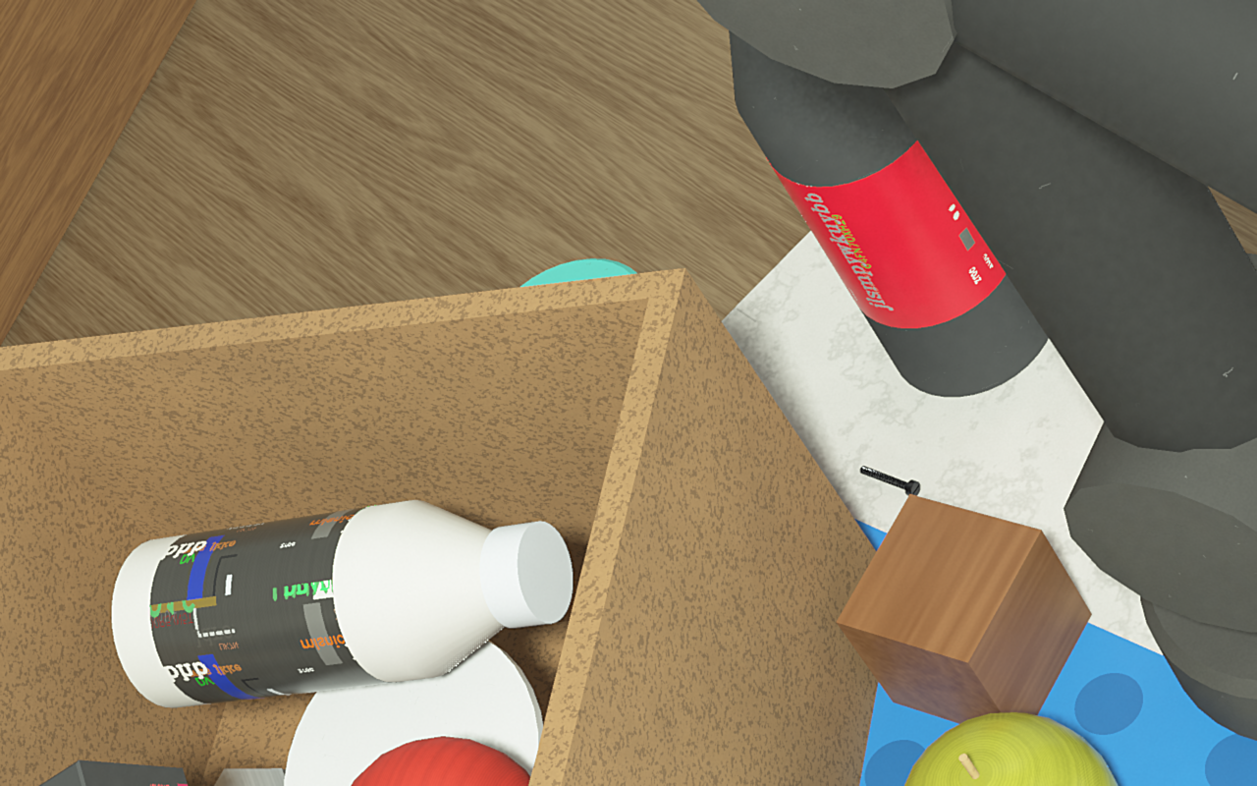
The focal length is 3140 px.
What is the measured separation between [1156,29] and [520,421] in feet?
1.15

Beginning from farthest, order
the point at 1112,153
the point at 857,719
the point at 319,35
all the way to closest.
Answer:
the point at 319,35
the point at 857,719
the point at 1112,153

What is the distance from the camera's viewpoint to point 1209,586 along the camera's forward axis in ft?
2.86

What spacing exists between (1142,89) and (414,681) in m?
0.38

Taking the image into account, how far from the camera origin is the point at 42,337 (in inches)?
97.34

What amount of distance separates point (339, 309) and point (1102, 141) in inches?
11.11

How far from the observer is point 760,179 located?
2231mm

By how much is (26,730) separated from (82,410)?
0.10 meters

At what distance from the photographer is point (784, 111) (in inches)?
37.79

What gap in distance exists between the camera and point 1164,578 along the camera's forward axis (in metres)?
0.88

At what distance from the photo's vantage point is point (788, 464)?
3.130 ft

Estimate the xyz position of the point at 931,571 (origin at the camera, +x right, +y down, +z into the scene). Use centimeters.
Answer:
(9.2, 5.4, 95.6)

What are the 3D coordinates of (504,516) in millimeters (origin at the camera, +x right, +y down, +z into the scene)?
(-40, 40, 1019)

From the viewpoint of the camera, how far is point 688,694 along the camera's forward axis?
2.889 ft

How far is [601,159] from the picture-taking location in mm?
2315

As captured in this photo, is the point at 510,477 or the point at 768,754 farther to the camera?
the point at 510,477

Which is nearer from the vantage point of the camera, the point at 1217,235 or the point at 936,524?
the point at 1217,235

